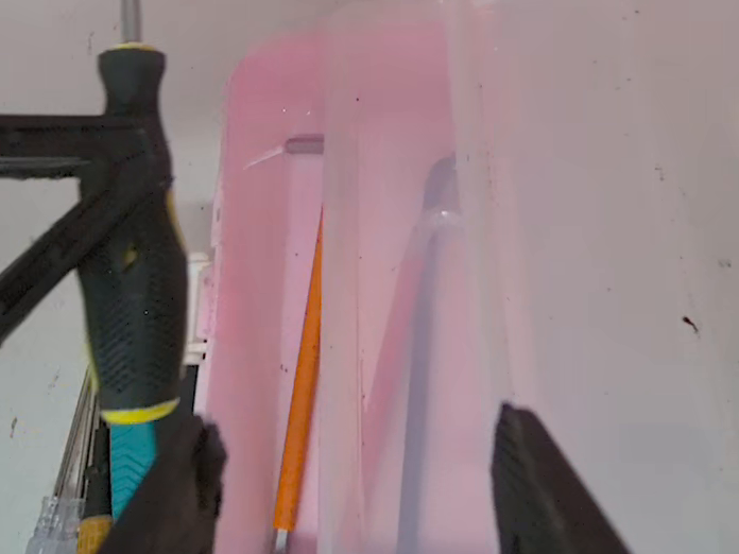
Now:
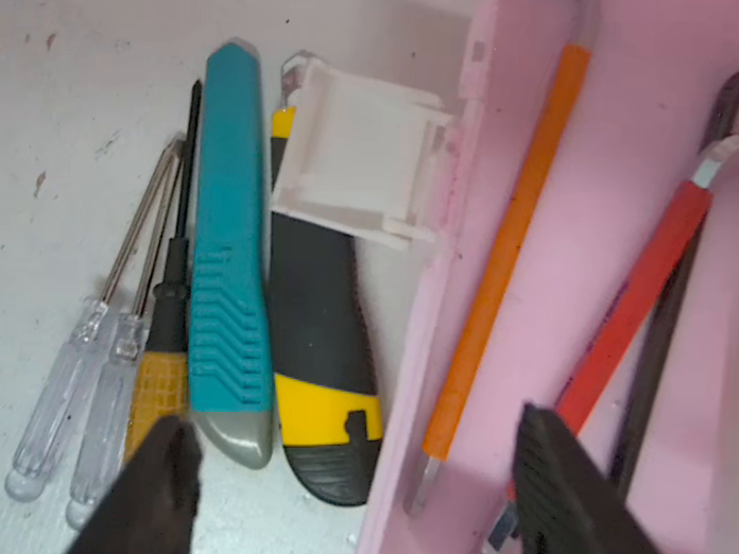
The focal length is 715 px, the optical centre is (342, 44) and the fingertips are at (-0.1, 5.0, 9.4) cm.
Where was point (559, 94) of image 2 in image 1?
[321, 226]
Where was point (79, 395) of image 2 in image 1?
out of view
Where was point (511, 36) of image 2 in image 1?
[291, 199]
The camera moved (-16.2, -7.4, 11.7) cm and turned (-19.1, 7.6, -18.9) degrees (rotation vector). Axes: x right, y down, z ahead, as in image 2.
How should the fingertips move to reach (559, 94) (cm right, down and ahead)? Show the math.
In image 1: (321, 226)
Lens distortion: small
Without the rotation = (321, 226) rotated by (19.1, -7.6, 18.9) degrees = (209, -44)
Parallax in x = 209 - 559 = -350 px
Pixels from centre = 209 - 342 = -133 px
Depth = (focal length * move right - pixels from centre * move ahead) / parallax = (715 * (-16.2) - (-133) * 11.7) / (-350) = (-11583 - (-1556.1)) / (-350) = -10026.9 / (-350) = 28.6 cm
Right of the camera = (x - centre x) * depth / focal length = (559 - 342) * 28.6 / 715 = 8.7 cm
Down from the camera = (y - centre y) * depth / focal length = (94 - 44) * 28.6 / 715 = 2.0 cm
Offset = (right, down, depth) - fingertips = (8.7, 2.0, 28.6) - (-0.1, 5.0, 9.4) = (8.8, -3.0, 19.2) cm
Is that point where the fingertips would close? no
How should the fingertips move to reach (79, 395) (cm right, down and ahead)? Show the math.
In image 1: out of view, so can't triangulate
Depth ≈ 29.3 cm
Right of the camera ≈ -10.8 cm
Down from the camera ≈ 13.5 cm
Offset = (right, down, depth) - fingertips = (-10.8, 13.5, 29.3) - (-0.1, 5.0, 9.4) = (-10.7, 8.5, 19.9) cm
Is that point where the fingertips would close? no
